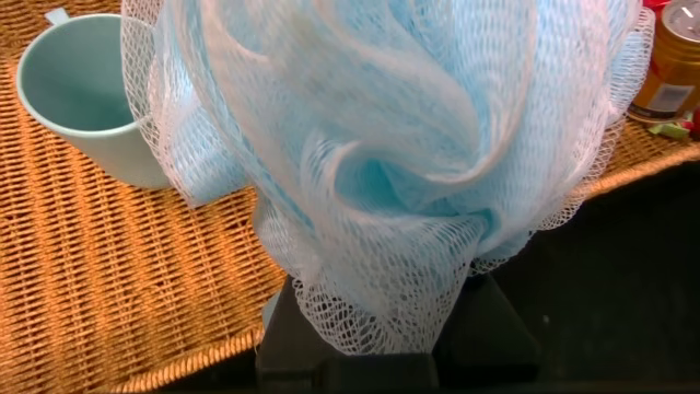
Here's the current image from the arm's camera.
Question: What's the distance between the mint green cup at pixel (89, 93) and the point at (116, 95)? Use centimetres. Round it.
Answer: 2 cm

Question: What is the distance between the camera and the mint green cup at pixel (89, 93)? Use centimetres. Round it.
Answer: 22 cm

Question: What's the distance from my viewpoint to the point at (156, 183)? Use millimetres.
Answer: 249 mm

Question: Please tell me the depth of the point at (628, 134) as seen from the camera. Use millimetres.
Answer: 335 mm

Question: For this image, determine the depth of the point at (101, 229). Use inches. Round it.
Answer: 10 in

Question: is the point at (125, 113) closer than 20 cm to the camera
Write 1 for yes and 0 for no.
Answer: 0

